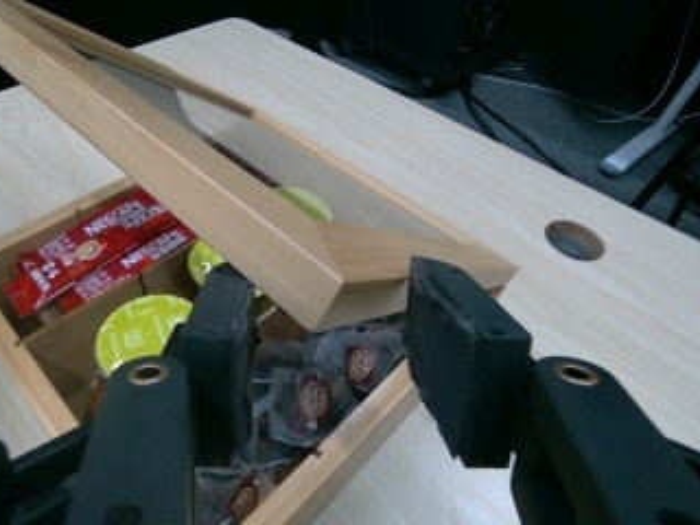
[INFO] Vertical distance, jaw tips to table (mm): 196
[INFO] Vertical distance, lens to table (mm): 283
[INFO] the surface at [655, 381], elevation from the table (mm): 0
